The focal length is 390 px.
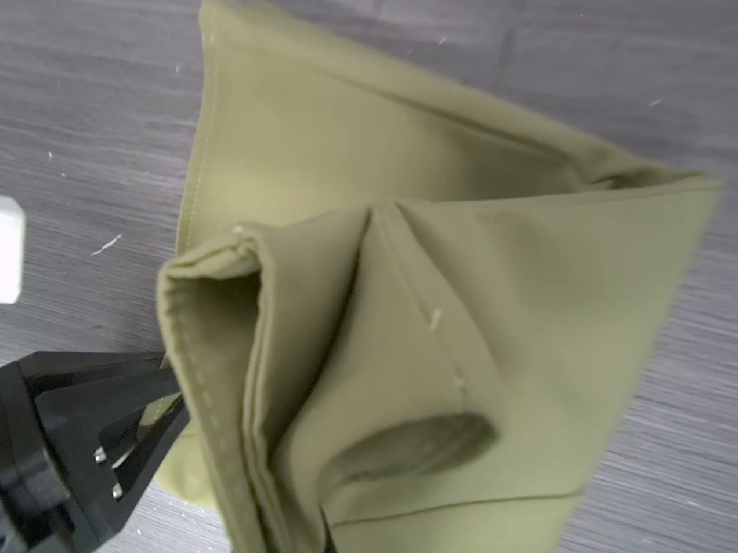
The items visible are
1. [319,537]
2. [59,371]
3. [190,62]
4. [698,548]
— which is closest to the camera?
[319,537]

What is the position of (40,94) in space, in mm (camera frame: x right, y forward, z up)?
(-179, 187, 94)

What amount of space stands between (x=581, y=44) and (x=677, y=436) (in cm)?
16.4

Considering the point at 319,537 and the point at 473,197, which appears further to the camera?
the point at 473,197

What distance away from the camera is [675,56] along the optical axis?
0.186m

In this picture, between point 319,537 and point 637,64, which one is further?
point 637,64

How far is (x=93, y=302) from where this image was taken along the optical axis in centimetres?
19.9

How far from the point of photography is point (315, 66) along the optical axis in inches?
7.00

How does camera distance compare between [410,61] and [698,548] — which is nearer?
[410,61]

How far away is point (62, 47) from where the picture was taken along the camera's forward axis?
0.605 ft

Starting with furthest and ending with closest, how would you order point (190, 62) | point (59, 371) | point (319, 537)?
1. point (190, 62)
2. point (59, 371)
3. point (319, 537)

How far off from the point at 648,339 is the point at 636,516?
0.084 metres

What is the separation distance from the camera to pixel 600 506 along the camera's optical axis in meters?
0.206

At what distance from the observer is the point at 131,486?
15.0 centimetres

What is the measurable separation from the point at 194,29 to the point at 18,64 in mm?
105

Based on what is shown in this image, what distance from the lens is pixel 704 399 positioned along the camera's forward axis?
0.657 feet

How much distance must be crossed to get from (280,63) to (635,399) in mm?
213

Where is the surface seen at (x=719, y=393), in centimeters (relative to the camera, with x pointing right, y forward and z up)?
(14.5, 20.0, -4.8)

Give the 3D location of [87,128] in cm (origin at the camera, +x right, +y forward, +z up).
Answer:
(-15.1, 18.9, 7.6)

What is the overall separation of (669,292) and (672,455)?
74 mm

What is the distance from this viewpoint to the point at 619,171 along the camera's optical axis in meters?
0.183

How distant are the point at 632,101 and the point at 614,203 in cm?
4.7

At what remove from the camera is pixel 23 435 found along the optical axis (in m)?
0.113
